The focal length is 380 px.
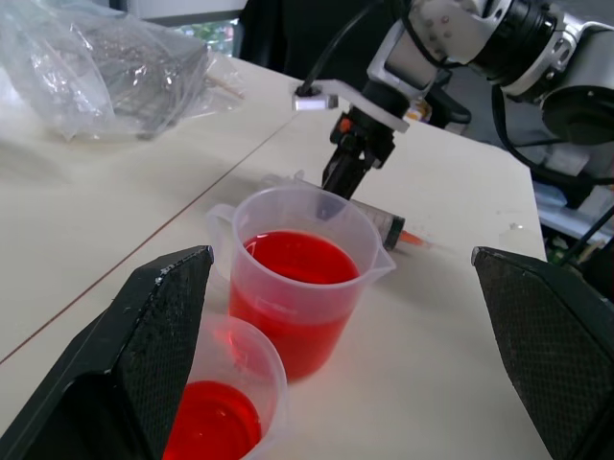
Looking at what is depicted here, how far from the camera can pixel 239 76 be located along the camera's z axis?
0.626m

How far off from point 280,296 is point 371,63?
227mm

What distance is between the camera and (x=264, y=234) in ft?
0.866

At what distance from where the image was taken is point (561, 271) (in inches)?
2.96

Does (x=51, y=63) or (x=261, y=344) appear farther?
(x=51, y=63)

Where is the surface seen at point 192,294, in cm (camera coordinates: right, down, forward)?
(-2.6, 1.5, 8.6)

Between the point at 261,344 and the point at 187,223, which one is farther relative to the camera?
the point at 187,223

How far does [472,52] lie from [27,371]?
0.374 m

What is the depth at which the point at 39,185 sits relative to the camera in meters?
0.355

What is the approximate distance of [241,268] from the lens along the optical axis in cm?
21.6

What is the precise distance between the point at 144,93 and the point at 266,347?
14.51 inches

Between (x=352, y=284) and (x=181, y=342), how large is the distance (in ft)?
0.486

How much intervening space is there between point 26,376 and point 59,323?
39 mm

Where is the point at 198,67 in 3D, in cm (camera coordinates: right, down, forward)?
(-14.6, -21.8, 50.1)

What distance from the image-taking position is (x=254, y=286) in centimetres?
21.2

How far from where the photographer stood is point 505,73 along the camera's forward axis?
11.42 inches

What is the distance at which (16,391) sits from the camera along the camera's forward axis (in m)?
0.217

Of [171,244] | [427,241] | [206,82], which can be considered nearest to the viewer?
[171,244]

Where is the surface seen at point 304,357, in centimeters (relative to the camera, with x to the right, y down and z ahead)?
(-0.2, 8.4, 24.8)

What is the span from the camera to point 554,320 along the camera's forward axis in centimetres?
6.9

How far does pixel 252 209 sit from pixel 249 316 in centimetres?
7.0

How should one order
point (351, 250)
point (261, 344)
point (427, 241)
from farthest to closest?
1. point (427, 241)
2. point (351, 250)
3. point (261, 344)
